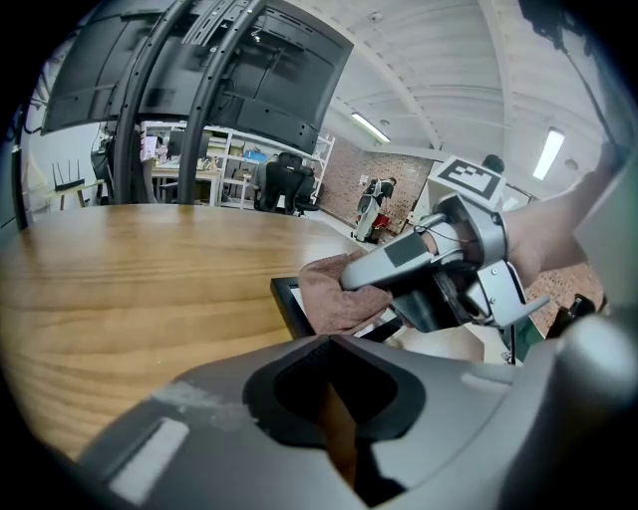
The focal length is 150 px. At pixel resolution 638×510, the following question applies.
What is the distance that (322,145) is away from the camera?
10.003 feet

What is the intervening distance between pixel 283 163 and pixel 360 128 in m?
3.359

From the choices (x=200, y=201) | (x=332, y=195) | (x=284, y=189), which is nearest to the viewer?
(x=284, y=189)

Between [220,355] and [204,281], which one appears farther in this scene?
[204,281]

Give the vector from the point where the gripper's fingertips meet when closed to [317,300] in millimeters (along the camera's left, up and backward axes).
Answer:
(13, 18, -21)

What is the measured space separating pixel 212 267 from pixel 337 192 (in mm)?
5393

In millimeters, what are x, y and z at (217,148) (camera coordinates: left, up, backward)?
(1799, 1908, -1919)

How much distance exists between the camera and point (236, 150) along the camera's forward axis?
224.0cm

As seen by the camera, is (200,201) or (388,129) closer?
(200,201)

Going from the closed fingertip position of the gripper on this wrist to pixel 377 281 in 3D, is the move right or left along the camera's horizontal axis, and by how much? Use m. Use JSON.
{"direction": "right", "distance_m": 0.036}

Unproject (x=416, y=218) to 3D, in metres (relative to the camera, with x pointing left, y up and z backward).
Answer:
(-1.162, 0.524, -1.683)

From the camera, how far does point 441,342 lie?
0.557 feet

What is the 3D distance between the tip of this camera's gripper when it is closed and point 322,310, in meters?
0.021

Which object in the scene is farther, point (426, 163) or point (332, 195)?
point (332, 195)

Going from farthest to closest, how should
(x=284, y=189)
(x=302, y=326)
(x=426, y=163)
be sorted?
(x=426, y=163) > (x=284, y=189) > (x=302, y=326)

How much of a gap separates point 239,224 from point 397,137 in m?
4.678

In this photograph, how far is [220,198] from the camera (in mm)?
2362

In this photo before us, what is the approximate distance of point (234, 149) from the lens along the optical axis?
221.5 cm

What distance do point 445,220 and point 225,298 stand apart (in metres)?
0.215

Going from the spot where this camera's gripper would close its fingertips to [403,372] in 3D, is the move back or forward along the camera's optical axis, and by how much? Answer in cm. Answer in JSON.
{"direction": "back", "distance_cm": 5.7}

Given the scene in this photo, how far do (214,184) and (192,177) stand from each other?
1647mm

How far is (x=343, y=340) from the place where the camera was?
95 mm

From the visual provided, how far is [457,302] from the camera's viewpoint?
4.70 inches

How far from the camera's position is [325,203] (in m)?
5.467

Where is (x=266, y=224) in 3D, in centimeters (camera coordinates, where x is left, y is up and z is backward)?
(14.1, 8.9, -35.8)

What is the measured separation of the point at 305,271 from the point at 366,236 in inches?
151.00

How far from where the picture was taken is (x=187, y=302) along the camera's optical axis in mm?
114
